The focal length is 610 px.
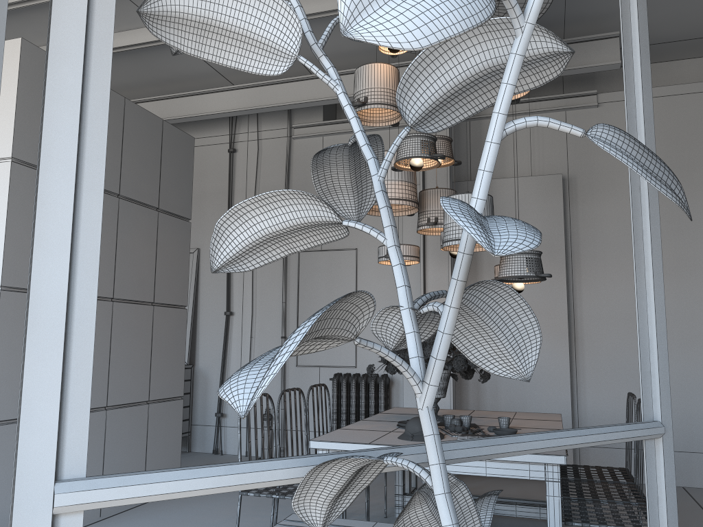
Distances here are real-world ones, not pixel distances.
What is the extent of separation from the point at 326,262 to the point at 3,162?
3.72 metres

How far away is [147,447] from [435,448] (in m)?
5.19

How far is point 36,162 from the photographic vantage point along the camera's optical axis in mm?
4039

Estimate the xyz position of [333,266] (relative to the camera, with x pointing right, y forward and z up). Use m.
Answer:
(-0.21, 6.95, -0.04)

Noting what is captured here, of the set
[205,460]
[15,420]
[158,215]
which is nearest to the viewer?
[15,420]

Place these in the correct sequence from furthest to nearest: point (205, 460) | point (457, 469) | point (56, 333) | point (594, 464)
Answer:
point (205, 460), point (594, 464), point (457, 469), point (56, 333)

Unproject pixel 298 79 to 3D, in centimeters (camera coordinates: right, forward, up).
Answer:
(-58, 667, 201)

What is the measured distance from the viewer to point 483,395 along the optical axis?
6.10 meters

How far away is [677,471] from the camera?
18.5 feet

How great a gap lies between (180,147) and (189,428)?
11.3 ft

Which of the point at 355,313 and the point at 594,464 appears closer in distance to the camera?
the point at 355,313

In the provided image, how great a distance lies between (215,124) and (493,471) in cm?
607

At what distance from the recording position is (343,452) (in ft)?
1.94

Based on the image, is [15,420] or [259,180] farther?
[259,180]

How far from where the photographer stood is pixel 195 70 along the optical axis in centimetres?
685

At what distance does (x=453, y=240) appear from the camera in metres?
3.38

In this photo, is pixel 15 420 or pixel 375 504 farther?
pixel 375 504

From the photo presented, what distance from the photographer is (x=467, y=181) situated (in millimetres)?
6429

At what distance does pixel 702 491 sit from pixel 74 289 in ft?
20.7

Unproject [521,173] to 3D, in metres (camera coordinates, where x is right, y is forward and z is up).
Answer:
(1.80, 6.43, 0.95)

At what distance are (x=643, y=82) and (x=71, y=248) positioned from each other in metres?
0.84

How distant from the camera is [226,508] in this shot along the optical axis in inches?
187

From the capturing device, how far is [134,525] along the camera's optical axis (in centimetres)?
430
